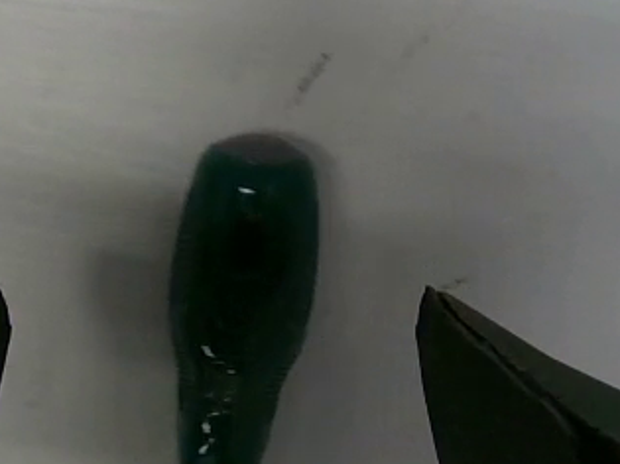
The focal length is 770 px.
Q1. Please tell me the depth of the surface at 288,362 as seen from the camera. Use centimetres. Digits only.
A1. 16.8

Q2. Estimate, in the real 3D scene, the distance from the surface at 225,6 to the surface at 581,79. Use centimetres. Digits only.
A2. 7.9

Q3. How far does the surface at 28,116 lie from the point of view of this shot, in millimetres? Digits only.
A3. 166

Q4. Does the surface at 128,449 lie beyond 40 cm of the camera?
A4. nope

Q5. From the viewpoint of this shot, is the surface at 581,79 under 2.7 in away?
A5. nope

